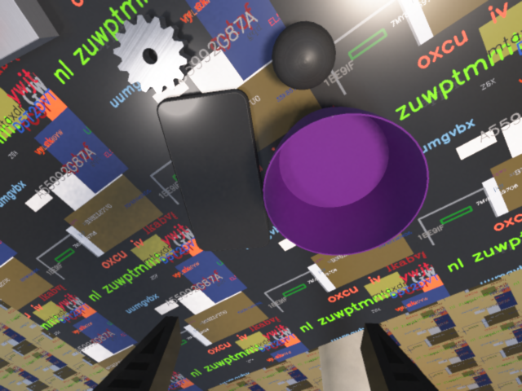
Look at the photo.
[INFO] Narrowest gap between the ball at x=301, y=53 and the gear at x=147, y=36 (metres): 0.06
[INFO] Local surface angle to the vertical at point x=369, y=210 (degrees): 13
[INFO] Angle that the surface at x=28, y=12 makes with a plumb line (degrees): 0
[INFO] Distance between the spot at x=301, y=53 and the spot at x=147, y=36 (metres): 0.11
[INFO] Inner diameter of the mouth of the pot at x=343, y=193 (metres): 0.11
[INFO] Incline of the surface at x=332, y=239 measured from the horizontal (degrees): 81
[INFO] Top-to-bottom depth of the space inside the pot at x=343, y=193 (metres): 0.05
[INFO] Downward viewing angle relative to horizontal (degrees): 60
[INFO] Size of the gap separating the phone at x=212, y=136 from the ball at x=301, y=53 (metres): 0.03
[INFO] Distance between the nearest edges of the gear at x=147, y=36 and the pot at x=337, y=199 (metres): 0.09
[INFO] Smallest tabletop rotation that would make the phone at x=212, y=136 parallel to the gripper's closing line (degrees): 82
